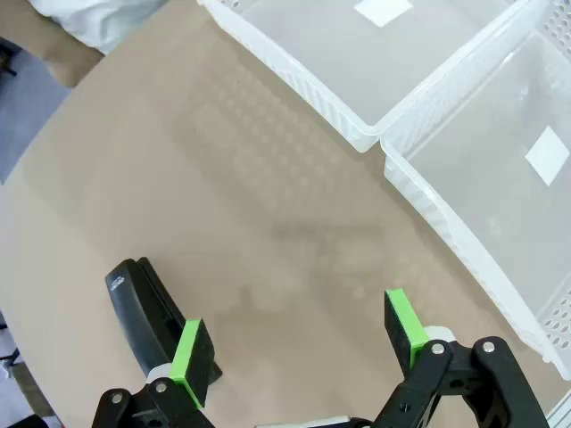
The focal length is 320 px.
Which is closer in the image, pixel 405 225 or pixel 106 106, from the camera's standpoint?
pixel 405 225

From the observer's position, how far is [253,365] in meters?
0.241

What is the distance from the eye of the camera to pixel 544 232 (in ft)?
0.704

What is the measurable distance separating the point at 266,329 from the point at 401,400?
0.598 feet

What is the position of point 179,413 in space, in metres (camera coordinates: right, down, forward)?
(-0.031, 0.056, 0.078)

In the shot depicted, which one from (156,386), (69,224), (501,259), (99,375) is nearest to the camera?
(156,386)

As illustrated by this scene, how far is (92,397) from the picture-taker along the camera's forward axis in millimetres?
258

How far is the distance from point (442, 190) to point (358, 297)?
0.347 ft

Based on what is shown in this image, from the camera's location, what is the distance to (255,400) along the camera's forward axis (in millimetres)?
237

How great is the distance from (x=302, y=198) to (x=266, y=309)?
91 mm

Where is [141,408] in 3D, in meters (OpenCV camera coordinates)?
(-0.046, 0.060, 0.083)

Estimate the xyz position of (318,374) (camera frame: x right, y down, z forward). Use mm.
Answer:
(26, 121, 233)

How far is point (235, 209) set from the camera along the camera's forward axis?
25.6 cm

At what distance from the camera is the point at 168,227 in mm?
263

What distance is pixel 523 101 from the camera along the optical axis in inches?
8.95

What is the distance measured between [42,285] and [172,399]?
0.305 meters

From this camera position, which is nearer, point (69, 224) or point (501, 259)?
point (501, 259)

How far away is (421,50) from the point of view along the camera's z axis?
0.806ft

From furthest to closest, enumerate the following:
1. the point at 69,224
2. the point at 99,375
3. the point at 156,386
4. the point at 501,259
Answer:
the point at 69,224
the point at 99,375
the point at 501,259
the point at 156,386

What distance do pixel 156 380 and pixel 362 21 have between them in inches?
12.18

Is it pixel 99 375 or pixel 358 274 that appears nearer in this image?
pixel 358 274

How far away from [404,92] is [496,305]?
19.1 cm

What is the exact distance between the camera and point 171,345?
21.2 cm
